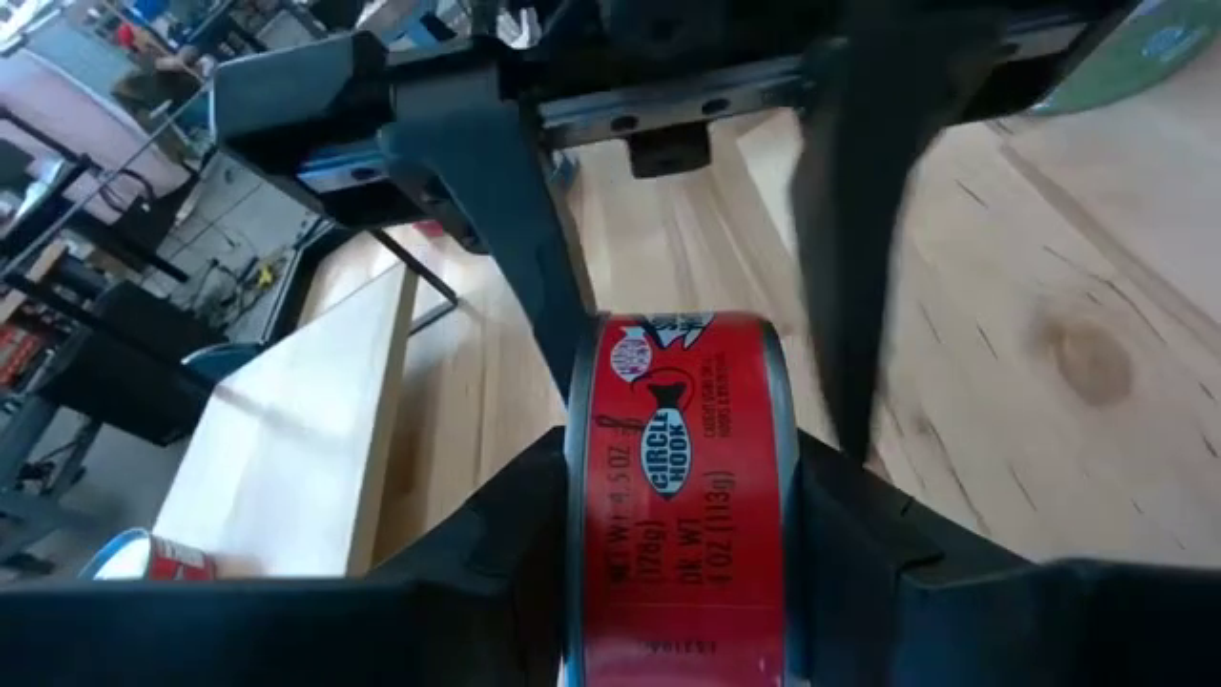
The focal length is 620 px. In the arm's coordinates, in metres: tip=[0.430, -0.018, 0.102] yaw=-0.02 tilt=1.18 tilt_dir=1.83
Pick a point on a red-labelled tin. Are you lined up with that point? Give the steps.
Red-labelled tin: at (138, 556)
Where the gripper would land if lowered vertically: (671, 457)
Gap right in the image ~ -0.299 m
Gap up in the image ~ 0.064 m, ignoring height (the point only appears below the landing spot because of the viewpoint)
Image right, in the arm's axes = (cos(yaw), sin(yaw)) = (cos(-0.02), sin(-0.02)) = (1.000, -0.020)
Image up, in the arm's axes = (-sin(yaw), cos(yaw)) = (0.020, 1.000)
Move = gap right * image right + gap up * image up = -0.299 * (1.000, -0.020) + 0.064 * (0.020, 1.000) = (-0.298, 0.070) m
Goal = tip + move = (0.430, -0.018) + (-0.298, 0.070) = (0.132, 0.052) m
Distance to move = sqrt((-0.298)**2 + 0.070**2) = 0.306 m
Lined up (within 0.02 m)? 0.306 >= 0.02, so no
